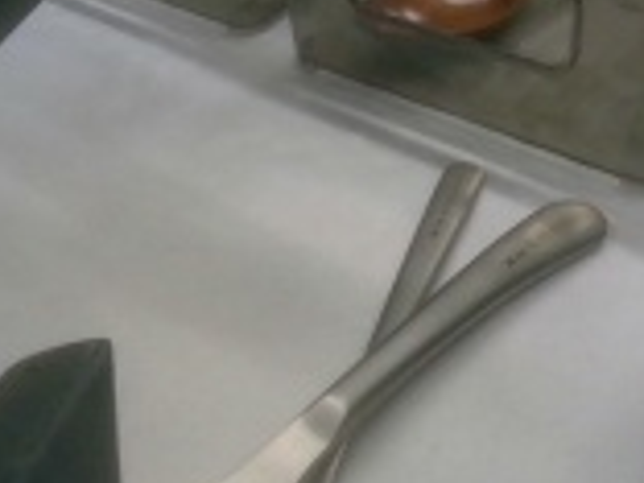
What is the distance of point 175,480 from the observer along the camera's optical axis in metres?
0.218

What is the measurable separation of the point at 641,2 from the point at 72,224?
182mm

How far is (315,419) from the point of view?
8.33 inches

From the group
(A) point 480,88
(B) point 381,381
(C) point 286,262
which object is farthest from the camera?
(A) point 480,88

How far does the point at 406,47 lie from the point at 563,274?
9.7cm

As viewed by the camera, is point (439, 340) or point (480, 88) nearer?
point (439, 340)

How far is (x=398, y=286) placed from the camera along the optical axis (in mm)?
256

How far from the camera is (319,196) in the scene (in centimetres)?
29.1

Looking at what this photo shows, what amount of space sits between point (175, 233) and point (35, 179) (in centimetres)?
6.3

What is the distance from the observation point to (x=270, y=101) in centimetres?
33.2

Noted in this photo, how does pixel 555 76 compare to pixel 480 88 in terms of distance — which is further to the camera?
pixel 480 88

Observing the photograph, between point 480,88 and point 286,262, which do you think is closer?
point 286,262

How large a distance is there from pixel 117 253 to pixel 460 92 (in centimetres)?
12.3

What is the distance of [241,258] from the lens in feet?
0.899

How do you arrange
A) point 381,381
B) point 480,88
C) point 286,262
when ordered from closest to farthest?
point 381,381, point 286,262, point 480,88

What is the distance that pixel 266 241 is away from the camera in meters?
0.279

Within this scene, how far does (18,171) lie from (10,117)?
0.114 feet

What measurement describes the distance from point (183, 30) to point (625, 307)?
0.217m

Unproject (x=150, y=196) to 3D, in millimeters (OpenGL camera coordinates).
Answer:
(-57, 15, -301)

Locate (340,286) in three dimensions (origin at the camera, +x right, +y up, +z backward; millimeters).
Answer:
(5, -14, -261)

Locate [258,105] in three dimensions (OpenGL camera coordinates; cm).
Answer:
(-2.3, 4.8, -33.2)

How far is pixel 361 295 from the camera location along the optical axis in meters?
0.258

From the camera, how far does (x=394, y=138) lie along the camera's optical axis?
12.19 inches
